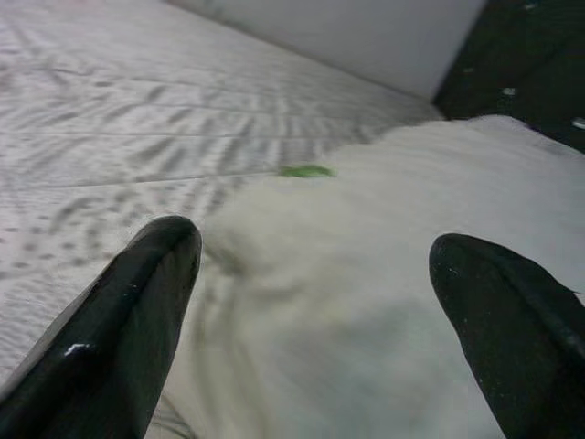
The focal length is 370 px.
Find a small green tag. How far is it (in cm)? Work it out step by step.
Pixel: (306, 169)
Edges: (278, 173), (331, 169)
Size in pixels = √((331 - 278)² + (173 - 169)²) = 53 px
True size ≈ 3.9 cm
Depth = focal length · true size / size in pixels = 370 · 3.9 / 53 = 27.2 cm
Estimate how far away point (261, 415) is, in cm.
20.0
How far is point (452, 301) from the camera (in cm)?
9.4
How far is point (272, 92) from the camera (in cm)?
80.6
